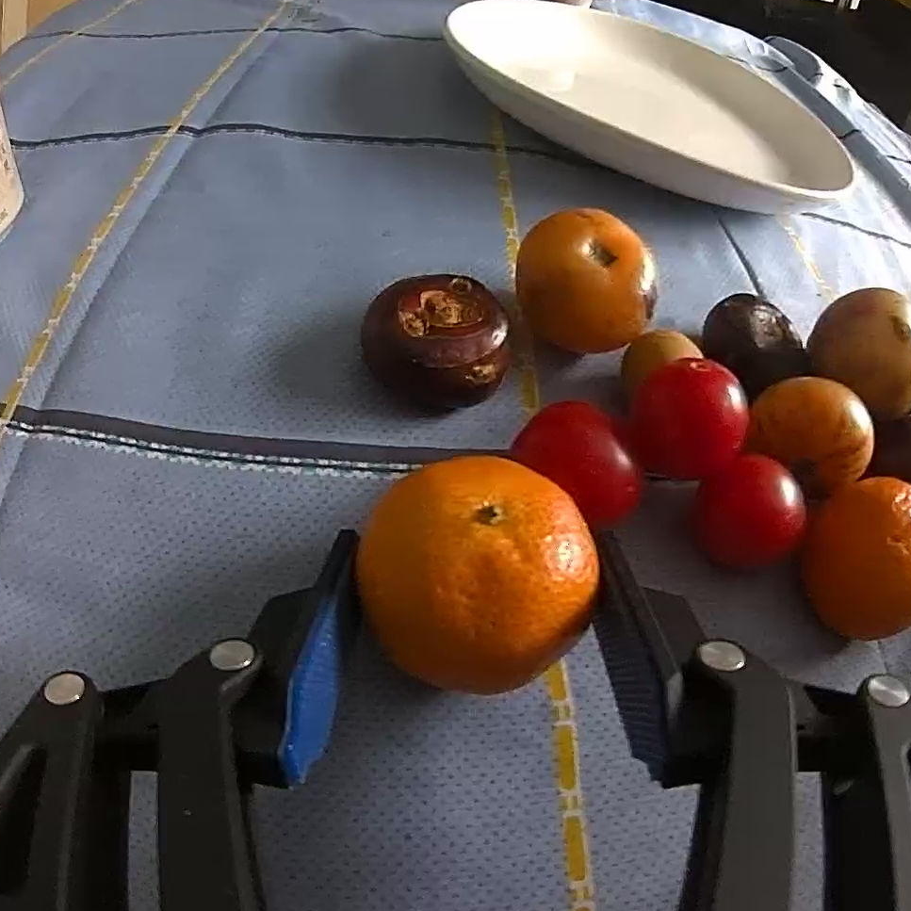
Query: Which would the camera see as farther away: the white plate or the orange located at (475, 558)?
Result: The white plate
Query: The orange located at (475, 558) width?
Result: 4.3 cm
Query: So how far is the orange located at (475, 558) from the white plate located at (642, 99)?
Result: 33.7 cm
